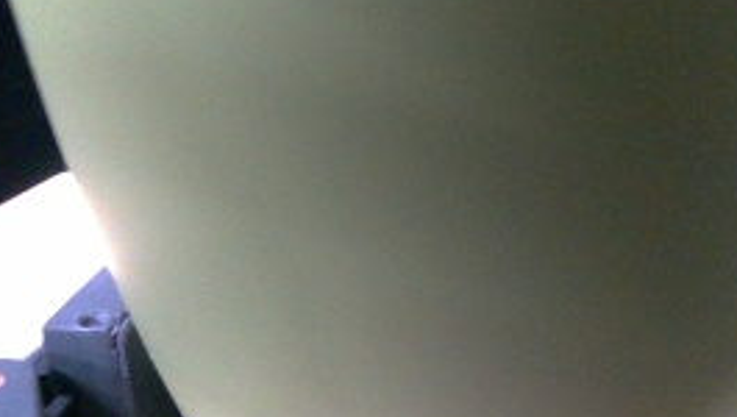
<question>What's the depth of pixel 18,246 in this frame?</question>
<answer>46.2 centimetres</answer>
<question>Which is closer to where the photo was taken from, pixel 15,407 or pixel 68,259?</question>
<answer>pixel 15,407</answer>
<question>depth from camera for pixel 43,290</question>
<answer>42.1 centimetres</answer>
<question>Tell me which of pixel 76,334 and pixel 54,215 is more distant from the lens.</question>
<answer>pixel 54,215</answer>
